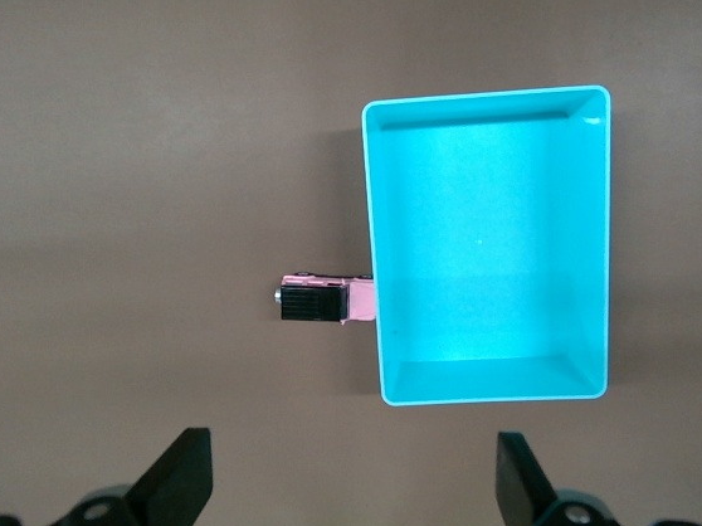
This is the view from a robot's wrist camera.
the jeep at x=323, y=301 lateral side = left
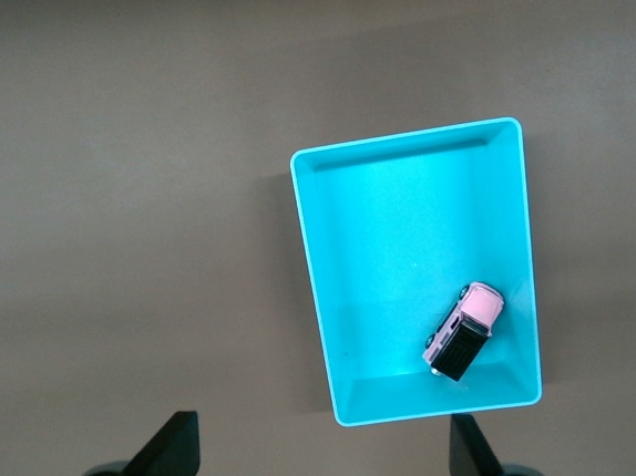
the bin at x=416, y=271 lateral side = right
